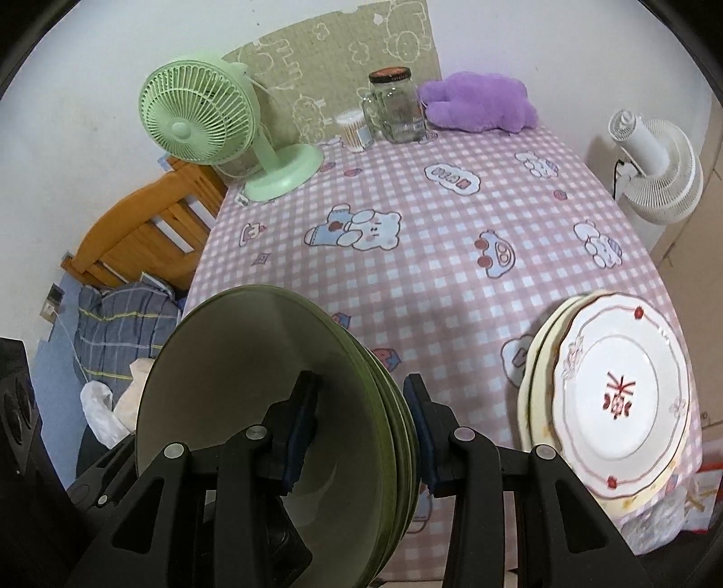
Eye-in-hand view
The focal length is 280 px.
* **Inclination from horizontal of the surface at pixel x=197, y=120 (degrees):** 83
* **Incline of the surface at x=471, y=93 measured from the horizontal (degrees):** 52
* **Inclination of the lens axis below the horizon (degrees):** 55
